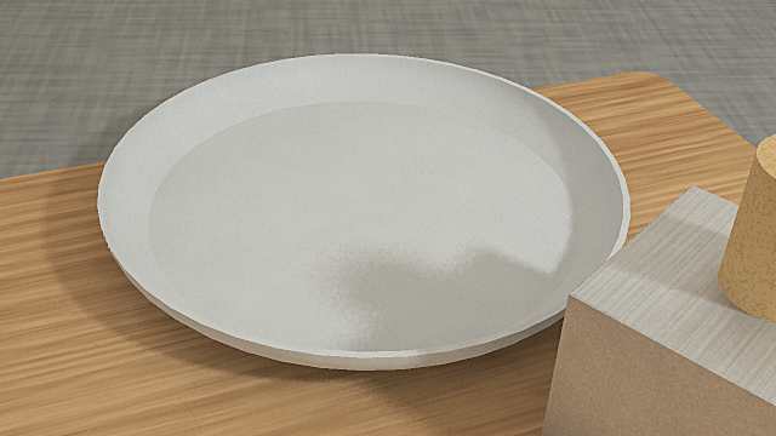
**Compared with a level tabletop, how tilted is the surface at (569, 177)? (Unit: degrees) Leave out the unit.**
30

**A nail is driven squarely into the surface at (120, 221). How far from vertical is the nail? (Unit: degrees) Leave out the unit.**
46

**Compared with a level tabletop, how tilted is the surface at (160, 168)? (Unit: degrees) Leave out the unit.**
30

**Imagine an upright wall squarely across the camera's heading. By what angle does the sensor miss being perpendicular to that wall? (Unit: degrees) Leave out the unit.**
53

